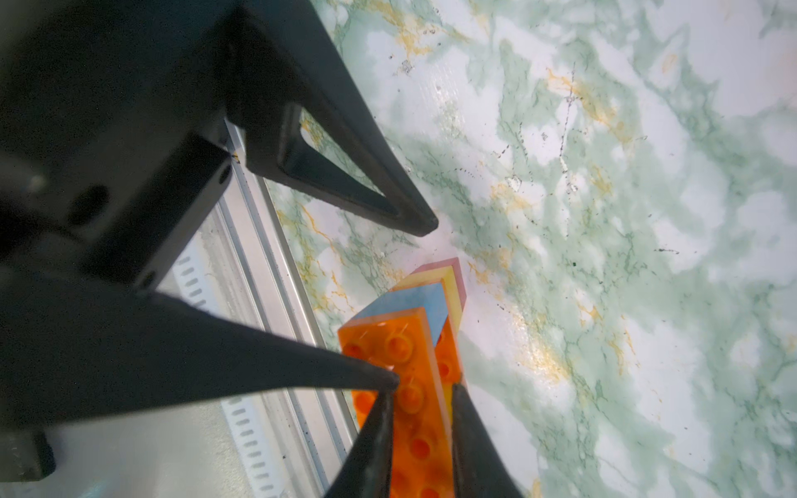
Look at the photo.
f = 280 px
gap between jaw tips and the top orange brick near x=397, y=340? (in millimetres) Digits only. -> 23
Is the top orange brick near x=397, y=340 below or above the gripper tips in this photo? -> above
